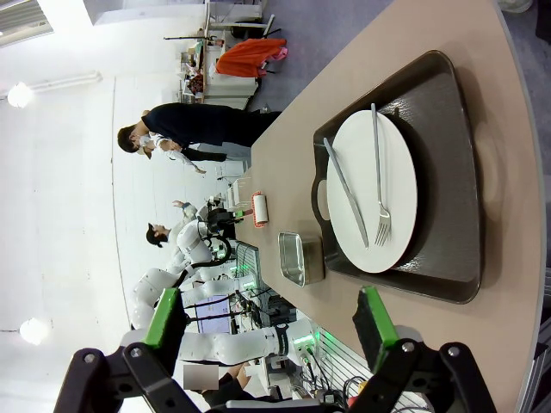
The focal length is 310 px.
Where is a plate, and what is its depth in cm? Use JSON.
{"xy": [353, 144], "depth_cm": 51.3}
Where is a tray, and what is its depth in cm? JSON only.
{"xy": [419, 98], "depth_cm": 36.8}
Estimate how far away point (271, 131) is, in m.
1.045
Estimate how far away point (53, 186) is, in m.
3.426
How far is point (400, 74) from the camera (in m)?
0.364
